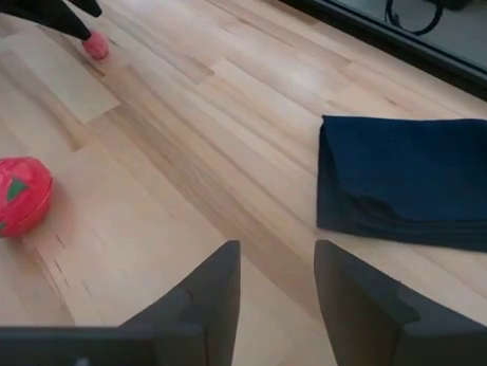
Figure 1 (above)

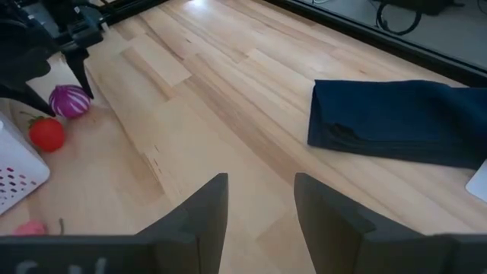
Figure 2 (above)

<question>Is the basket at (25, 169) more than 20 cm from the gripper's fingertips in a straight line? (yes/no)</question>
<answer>Yes.</answer>
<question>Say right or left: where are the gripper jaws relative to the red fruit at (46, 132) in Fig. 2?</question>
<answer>Right.</answer>
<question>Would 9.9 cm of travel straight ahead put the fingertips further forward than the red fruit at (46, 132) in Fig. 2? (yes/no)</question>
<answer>No.</answer>
